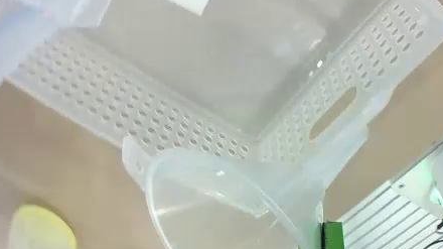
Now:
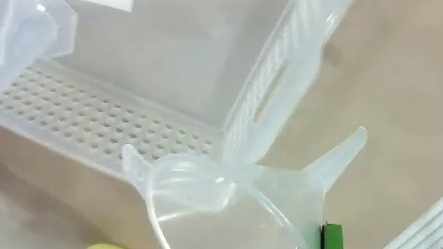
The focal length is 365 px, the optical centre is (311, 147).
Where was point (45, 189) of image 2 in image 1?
out of view
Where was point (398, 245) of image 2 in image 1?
hidden
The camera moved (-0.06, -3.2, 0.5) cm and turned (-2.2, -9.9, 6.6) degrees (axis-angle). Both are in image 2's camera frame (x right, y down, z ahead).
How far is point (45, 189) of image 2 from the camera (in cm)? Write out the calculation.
Match in image 1: out of view, so can't triangulate
Estimated depth ≈ 36.3 cm
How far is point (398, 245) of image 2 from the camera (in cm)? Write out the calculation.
Match in image 1: hidden, so can't triangulate
Estimated depth ≈ 67.8 cm
